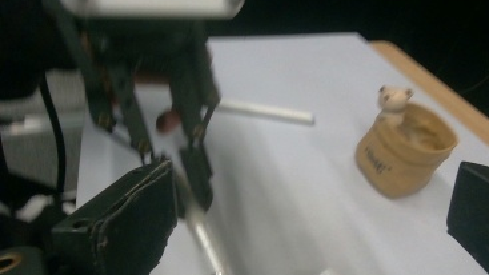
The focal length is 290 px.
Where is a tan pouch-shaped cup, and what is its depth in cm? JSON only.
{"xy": [403, 151], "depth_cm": 27.1}
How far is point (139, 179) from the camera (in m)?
0.08
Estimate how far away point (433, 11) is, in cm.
135.8
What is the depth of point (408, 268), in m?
0.26
